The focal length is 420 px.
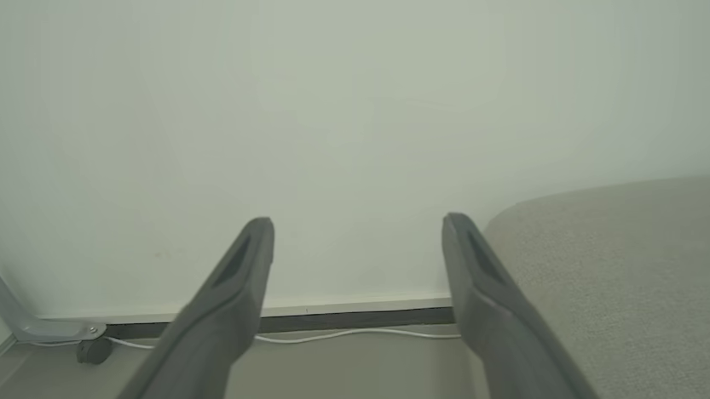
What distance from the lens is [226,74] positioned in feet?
2.064

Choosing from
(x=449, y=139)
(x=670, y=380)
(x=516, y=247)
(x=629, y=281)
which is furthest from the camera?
(x=449, y=139)

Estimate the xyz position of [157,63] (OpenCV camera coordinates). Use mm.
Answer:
(-302, -208, 630)

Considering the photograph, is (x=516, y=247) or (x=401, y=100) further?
(x=401, y=100)

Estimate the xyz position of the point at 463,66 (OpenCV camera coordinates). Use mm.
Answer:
(152, -189, 593)

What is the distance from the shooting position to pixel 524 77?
0.593 m

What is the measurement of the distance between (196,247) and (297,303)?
8.86 inches

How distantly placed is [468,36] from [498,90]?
0.091 metres

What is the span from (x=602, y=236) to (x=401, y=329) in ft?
1.623

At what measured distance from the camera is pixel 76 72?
2.119ft

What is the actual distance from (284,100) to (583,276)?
466mm

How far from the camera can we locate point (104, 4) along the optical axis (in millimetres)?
593

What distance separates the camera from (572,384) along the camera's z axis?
0.066m

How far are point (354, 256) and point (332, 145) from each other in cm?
22.3

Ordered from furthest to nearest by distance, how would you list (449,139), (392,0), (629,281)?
(449,139) → (392,0) → (629,281)

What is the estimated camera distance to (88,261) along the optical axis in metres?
0.843

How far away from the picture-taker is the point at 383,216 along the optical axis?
730 mm

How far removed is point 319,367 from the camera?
78.4cm

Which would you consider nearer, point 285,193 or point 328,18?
point 328,18

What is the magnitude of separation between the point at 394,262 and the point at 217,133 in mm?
383

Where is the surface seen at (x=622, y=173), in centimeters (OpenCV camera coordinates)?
(41.5, -4.0, 65.1)

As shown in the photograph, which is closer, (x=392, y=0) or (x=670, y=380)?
(x=670, y=380)

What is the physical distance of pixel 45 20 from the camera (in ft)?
2.000
